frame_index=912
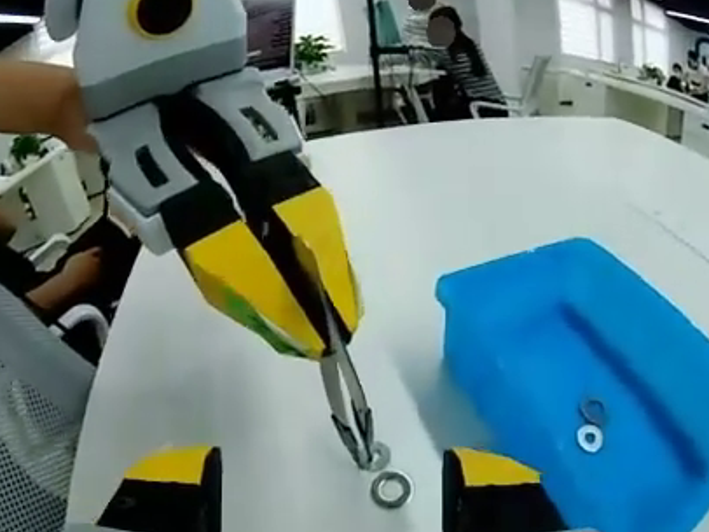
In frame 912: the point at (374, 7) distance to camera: 61.4 in
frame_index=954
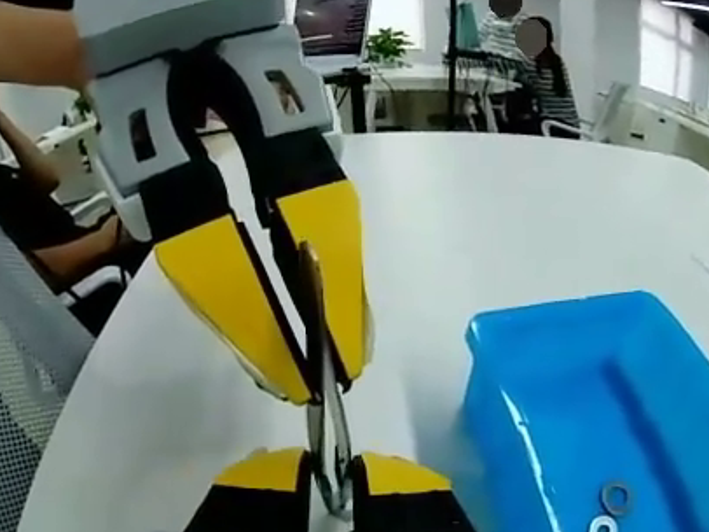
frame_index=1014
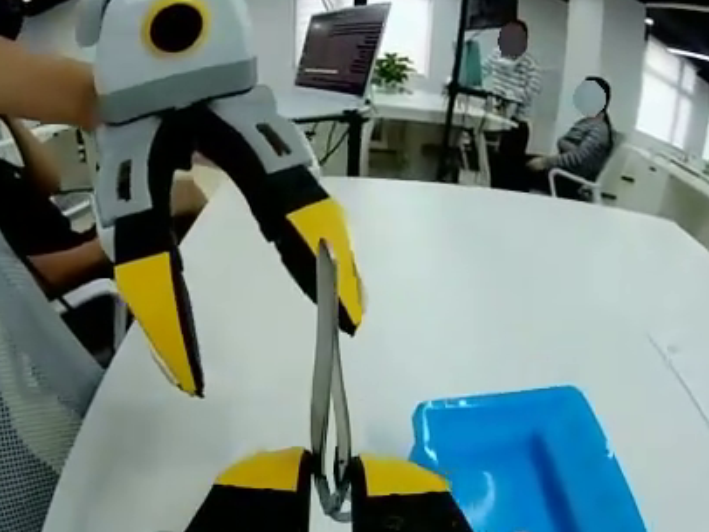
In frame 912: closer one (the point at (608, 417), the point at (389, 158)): The point at (608, 417)
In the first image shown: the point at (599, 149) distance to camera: 21.8 in
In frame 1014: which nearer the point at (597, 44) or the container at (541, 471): The container at (541, 471)
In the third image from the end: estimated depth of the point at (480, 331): 6.2 in
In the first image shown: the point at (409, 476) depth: 5.9 in
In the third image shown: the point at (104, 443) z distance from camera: 7.5 in
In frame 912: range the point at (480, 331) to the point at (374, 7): 76.9 in
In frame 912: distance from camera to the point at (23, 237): 95.5 in
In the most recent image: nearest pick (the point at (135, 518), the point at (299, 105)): The point at (135, 518)
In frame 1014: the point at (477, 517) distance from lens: 7.0 in
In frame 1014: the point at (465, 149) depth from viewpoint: 88.6 in
